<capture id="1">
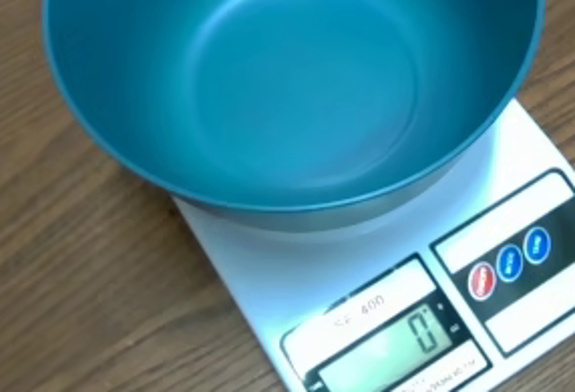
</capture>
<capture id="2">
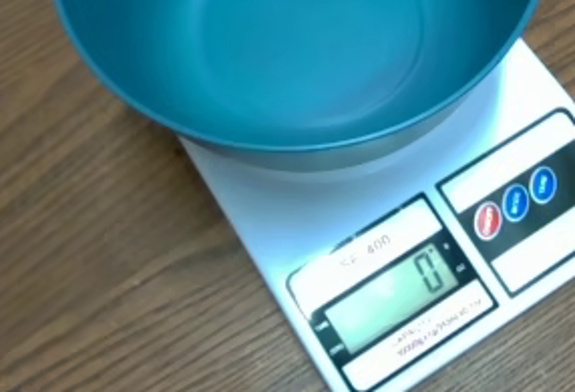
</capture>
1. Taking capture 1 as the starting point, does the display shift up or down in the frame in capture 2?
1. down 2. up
2. up
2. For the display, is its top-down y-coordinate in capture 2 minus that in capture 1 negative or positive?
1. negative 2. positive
1. negative
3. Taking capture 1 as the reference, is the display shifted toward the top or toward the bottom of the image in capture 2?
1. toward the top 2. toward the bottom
1. toward the top
